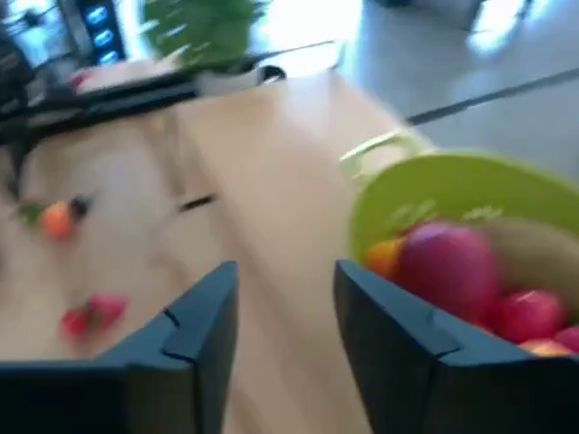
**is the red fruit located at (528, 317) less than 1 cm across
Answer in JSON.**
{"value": false}

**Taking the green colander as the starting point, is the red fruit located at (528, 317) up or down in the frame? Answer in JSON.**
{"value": "down"}

